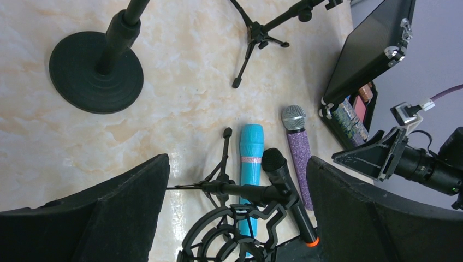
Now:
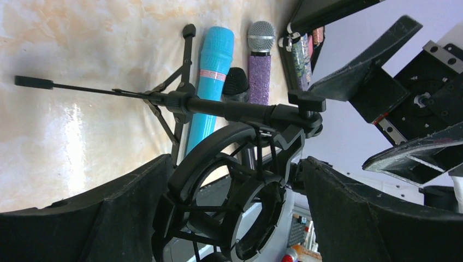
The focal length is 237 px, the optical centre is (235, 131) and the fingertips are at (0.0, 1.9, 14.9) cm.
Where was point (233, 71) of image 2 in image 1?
[267, 153]
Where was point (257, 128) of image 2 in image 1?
[232, 208]
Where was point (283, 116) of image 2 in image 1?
[270, 194]
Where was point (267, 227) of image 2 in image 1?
out of view
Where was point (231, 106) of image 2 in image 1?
[244, 188]
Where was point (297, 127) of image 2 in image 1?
[275, 202]
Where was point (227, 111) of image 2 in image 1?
[243, 192]
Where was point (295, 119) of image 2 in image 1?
[276, 196]
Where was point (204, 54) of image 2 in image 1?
[241, 145]
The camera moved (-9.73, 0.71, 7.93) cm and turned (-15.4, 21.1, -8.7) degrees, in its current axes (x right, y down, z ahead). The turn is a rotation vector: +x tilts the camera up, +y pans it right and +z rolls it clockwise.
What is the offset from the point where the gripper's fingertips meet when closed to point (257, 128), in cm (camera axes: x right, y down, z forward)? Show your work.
Same point in image 1: (232, 208)
Lens distortion: small
Without the rotation = (232, 208) rotated by (15.4, -21.1, 8.7) degrees = (135, 137)
Shift in x = 135 - 257 = -122 px
Pixels from centre = 135 - 235 = -100 px
Depth = (focal length · move right - pixels from centre · move ahead) / shift = (237 · (-9.73) - (-100) · 7.93) / (-122) = (-2306.01 - (-793)) / (-122) = -1513.01 / (-122) = 12.4 cm
Right of the camera = (x - centre x) · depth / focal length = (257 - 235) · 12.4 / 237 = 1.2 cm
Down from the camera = (y - centre y) · depth / focal length = (128 - 131) · 12.4 / 237 = -0.2 cm
Offset = (right, down, depth) - fingertips = (1.2, -0.2, 12.4) - (0.0, 1.9, 14.9) = (1.2, -2.1, -2.5) cm
If I closed now, would that point be between the fingertips? no
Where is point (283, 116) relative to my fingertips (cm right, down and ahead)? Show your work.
Same point in image 1: (270, 194)
Lens distortion: small
Without the rotation = (270, 194) rotated by (15.4, -21.1, 8.7) degrees = (177, 127)
Shift in x = 177 - 283 = -106 px
Pixels from centre = 177 - 235 = -58 px
Depth = (focal length · move right - pixels from centre · move ahead) / shift = (237 · (-9.73) - (-58) · 7.93) / (-106) = (-2306.01 - (-459.94)) / (-106) = -1846.07 / (-106) = 17.4 cm
Right of the camera = (x - centre x) · depth / focal length = (283 - 235) · 17.4 / 237 = 3.5 cm
Down from the camera = (y - centre y) · depth / focal length = (116 - 131) · 17.4 / 237 = -1.1 cm
Offset = (right, down, depth) - fingertips = (3.5, -1.1, 17.4) - (0.0, 1.9, 14.9) = (3.5, -3.0, 2.5) cm
If I closed now, would that point be between the fingertips? no
